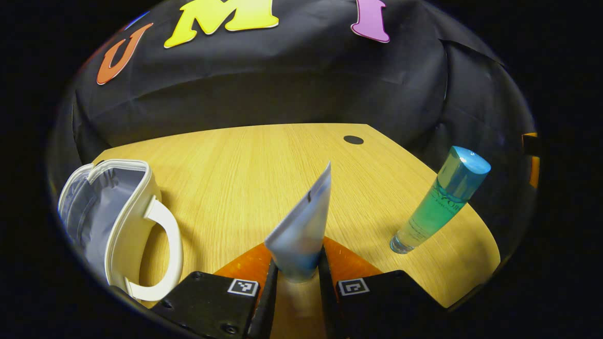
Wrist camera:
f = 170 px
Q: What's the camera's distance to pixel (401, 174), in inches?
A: 10.4 inches
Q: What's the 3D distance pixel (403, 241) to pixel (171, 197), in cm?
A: 30.6 centimeters
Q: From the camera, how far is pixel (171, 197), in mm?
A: 182 millimeters
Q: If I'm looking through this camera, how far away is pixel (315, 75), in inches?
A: 14.3 inches
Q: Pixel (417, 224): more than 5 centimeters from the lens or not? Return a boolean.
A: True
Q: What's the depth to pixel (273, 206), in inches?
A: 7.5 inches
